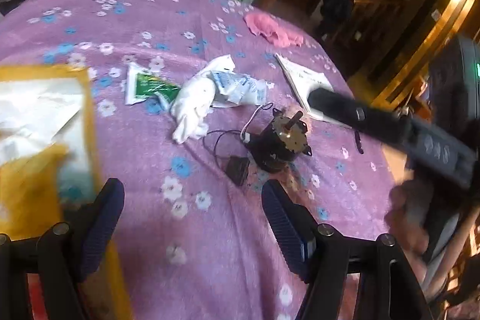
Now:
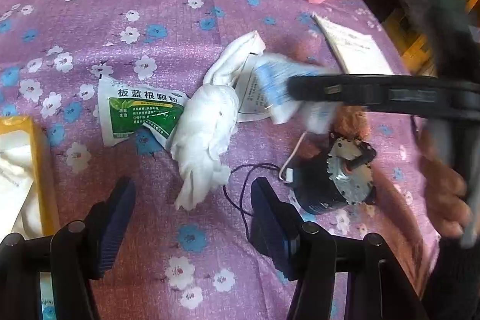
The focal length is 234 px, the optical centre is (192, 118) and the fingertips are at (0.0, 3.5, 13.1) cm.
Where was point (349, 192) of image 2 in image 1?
[289, 145]
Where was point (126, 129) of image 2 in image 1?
[144, 93]
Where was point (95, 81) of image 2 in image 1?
[123, 66]
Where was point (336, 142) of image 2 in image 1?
[277, 115]
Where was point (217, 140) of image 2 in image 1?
[202, 104]
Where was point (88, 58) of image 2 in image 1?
[123, 50]
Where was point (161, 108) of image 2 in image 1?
[167, 86]
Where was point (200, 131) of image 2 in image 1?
[192, 96]
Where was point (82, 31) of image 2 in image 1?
[111, 37]
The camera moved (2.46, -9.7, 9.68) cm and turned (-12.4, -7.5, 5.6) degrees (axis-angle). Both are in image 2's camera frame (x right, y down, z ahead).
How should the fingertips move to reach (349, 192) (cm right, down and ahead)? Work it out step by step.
Match in image 1: (289, 145)
Lens distortion: too large to triangulate
Depth by eye: about 14.7 cm
Right of the camera: about 12.4 cm
Down from the camera: about 5.8 cm
From the fingertips = (right, down, depth) - fingertips = (12.4, 5.8, 14.7) - (0.0, 3.5, 13.1) = (12.4, 2.3, 1.6) cm
Between the fingers? no
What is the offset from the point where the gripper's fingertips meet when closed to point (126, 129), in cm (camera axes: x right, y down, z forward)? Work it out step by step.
Match in image 1: (144, 93)
Lens distortion: small
Corrected for the turn = (144, 93) rotated by (12.4, 7.5, -5.6) degrees = (169, 44)
Shift in y = 44 - 129 = -85 px
Pixels from centre = 44 - 118 = -74 px
Depth = (focal length * move down - pixels from centre * move ahead) / shift = (234 * (-9.7) - (-74) * 9.68) / (-85) = (-2269.8 - (-716.32)) / (-85) = -1553.48 / (-85) = 18.3 cm
Right of the camera: about -5.3 cm
Down from the camera: about 0.9 cm
From the fingertips = (right, down, depth) - fingertips = (-5.3, 0.9, 18.3) - (0.0, 3.5, 13.1) = (-5.3, -2.6, 5.2) cm
Between the fingers? no
